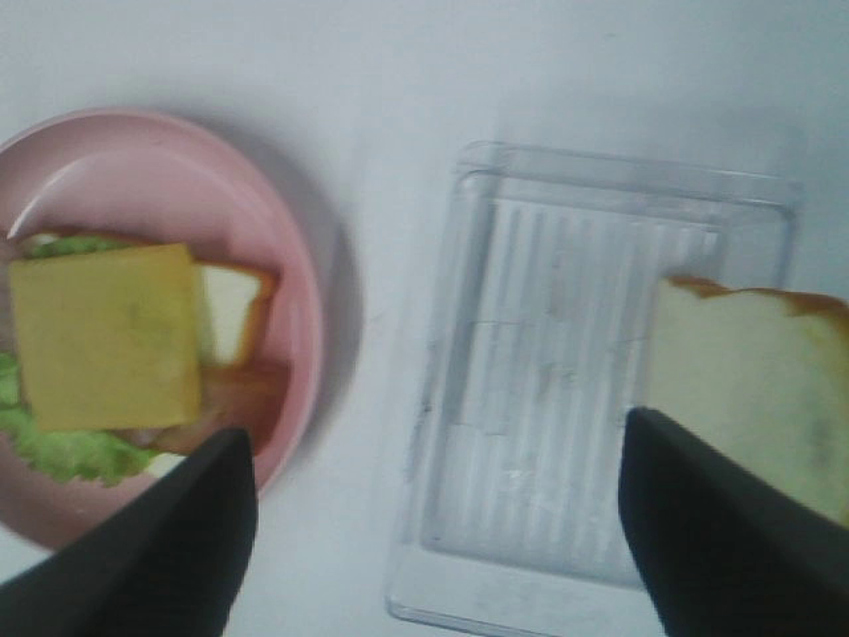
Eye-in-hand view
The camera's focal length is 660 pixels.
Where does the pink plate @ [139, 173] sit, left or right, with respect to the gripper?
Hmm, left.
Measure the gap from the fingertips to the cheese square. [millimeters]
I'd put it at 237 mm.
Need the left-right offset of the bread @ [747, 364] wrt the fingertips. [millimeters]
111 mm right to line up with the bread @ [747, 364].
